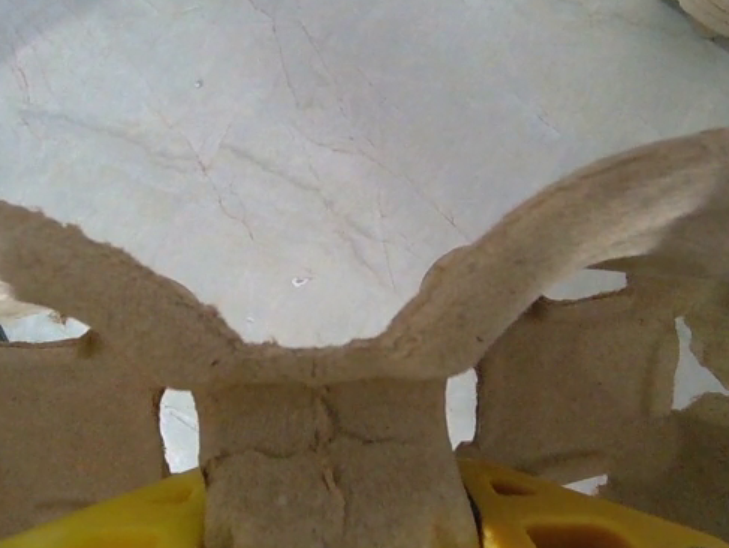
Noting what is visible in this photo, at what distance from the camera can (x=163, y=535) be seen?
6.7cm

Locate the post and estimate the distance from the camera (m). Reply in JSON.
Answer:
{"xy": [331, 511], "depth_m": 0.065}

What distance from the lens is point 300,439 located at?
68mm

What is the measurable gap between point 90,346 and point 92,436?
0.052ft

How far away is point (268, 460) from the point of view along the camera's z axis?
0.07 metres

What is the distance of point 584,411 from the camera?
101 millimetres

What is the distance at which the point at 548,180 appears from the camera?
0.34 metres

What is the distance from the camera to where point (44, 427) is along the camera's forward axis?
0.317ft

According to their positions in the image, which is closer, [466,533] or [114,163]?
[466,533]

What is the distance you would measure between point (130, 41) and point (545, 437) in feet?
1.17

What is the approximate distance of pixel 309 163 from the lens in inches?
13.52

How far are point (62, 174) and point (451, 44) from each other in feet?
0.81

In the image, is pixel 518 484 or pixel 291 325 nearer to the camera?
pixel 518 484

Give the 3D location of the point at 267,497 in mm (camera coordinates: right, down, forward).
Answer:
(-11, 25, 65)

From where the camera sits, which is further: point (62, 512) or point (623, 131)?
point (623, 131)

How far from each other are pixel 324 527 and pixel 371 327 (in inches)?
10.44

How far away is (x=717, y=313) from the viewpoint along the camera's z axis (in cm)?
10.3

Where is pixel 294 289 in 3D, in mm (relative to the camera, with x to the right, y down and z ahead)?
(-40, 9, 333)
